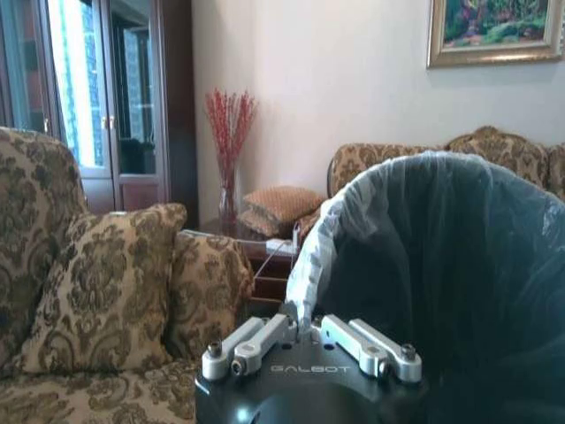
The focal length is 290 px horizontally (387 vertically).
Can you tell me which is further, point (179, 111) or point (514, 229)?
point (179, 111)

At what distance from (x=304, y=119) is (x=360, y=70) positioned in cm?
49.2

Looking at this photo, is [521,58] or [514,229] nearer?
[514,229]

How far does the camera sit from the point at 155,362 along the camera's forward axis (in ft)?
2.68

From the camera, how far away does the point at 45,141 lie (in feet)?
3.43

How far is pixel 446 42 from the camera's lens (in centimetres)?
199.8

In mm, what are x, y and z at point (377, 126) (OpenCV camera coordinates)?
(715, -482, 2149)

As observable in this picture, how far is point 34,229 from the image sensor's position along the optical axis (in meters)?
0.94

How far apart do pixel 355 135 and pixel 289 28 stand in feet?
2.61

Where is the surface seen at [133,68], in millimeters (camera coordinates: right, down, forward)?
(-1074, -776, 2093)

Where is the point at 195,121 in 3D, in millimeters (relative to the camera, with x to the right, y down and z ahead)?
(-724, -565, 2416)

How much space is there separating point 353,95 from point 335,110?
0.501ft

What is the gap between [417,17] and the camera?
79.76 inches

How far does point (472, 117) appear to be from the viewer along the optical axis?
2.01 m

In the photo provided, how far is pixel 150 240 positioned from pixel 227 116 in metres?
1.43

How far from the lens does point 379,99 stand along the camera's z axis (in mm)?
2131

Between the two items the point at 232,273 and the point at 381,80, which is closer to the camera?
the point at 232,273

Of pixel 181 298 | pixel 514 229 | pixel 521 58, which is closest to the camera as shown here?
pixel 514 229

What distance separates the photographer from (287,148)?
229.9cm

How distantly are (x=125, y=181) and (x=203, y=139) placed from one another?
651 mm

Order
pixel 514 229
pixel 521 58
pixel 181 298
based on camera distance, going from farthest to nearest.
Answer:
1. pixel 521 58
2. pixel 181 298
3. pixel 514 229

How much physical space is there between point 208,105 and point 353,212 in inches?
83.65

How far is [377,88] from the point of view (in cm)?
212.8
